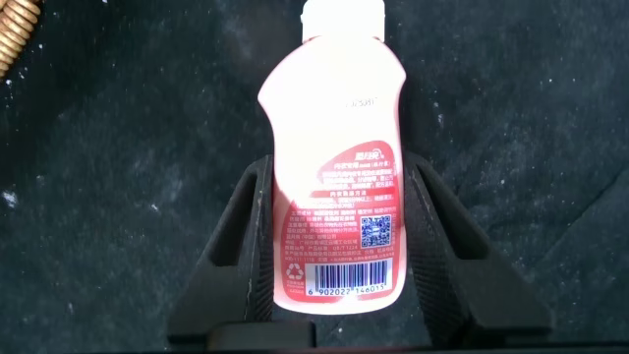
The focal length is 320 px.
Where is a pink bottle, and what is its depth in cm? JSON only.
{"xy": [328, 97], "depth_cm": 9.8}
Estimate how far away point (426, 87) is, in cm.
12.9
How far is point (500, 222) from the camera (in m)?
0.140
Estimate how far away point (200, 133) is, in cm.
12.6
